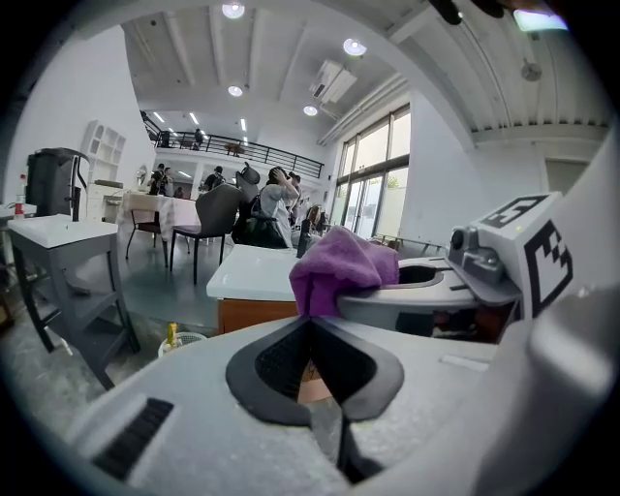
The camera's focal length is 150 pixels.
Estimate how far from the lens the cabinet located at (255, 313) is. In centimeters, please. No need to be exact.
32 cm

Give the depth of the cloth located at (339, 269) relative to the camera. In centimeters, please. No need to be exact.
10 cm

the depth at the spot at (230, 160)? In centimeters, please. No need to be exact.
480 cm

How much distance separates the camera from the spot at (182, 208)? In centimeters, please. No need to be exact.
116 cm

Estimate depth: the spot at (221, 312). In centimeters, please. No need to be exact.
29 cm

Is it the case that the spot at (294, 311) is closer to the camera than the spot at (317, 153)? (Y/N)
Y

